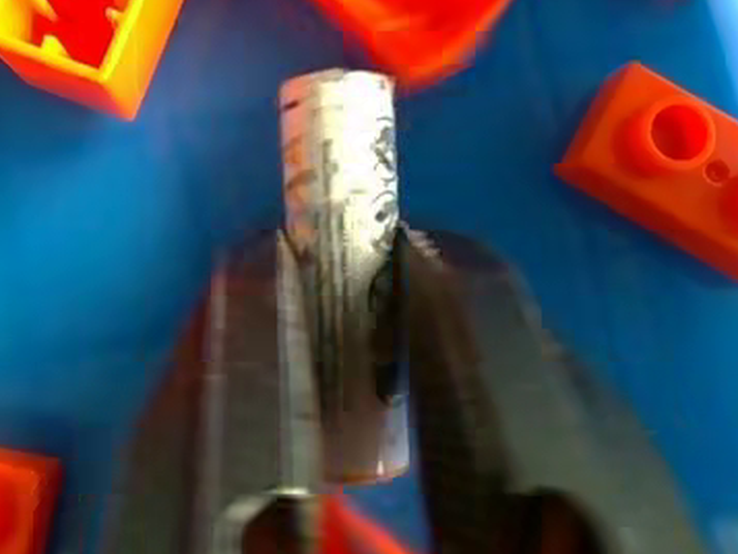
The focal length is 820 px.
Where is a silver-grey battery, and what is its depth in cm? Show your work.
Location: (340, 114)
Endpoints: (335, 70), (354, 481)
Size in the image = √((354 - 335)² + (481 - 70)²) = 411 px
Actual size ≈ 4.8 cm
Distance = focal length × actual size / size in the image = 820 × 4.8 / 411 = 9.6 cm
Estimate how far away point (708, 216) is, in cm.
10.6
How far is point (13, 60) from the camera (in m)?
0.10
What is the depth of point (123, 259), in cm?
11.3
